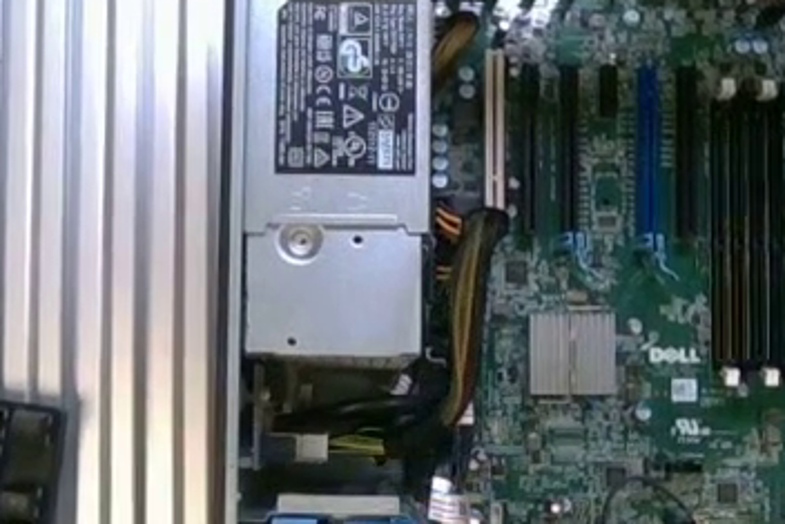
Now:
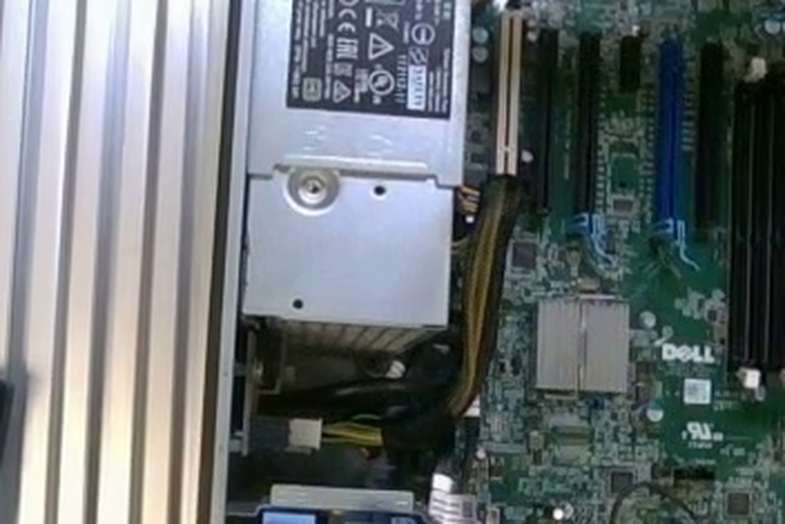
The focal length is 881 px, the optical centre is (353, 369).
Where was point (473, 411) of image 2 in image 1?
[466, 420]
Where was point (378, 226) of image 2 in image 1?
[357, 271]
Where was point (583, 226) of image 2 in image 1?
[568, 243]
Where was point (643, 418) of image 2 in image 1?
[633, 417]
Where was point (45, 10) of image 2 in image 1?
[79, 75]
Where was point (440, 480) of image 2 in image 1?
[439, 482]
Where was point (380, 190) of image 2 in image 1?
[358, 240]
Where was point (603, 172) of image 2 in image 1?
[586, 192]
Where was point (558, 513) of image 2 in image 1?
[556, 508]
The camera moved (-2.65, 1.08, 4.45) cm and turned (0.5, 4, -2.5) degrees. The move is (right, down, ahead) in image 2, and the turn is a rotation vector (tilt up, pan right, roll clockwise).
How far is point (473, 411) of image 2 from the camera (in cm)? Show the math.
In image 1: (466, 420)
Lens distortion: small
Without the rotation = (466, 420) rotated by (-0.5, -4, 2.5) degrees = (402, 431)
Shift in x = 402 - 473 = -71 px
Pixels from centre = 402 - 353 = 49 px
Depth = (focal length × move right - pixels from centre × move ahead) / shift = (881 × (-2.65) - 49 × 4.45) / (-71) = (-2334.65 - 218.05) / (-71) = -2552.7 / (-71) = 36.0 cm
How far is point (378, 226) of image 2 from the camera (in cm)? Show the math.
In image 1: (357, 271)
Lens distortion: small
Without the rotation = (357, 271) rotated by (-0.5, -4, 2.5) degrees = (300, 278)
Shift in x = 300 - 378 = -78 px
Pixels from centre = 300 - 353 = -53 px
Depth = (focal length × move right - pixels from centre × move ahead) / shift = (881 × (-2.65) - (-53) × 4.45) / (-78) = (-2334.65 - (-235.85)) / (-78) = -2098.8 / (-78) = 26.9 cm
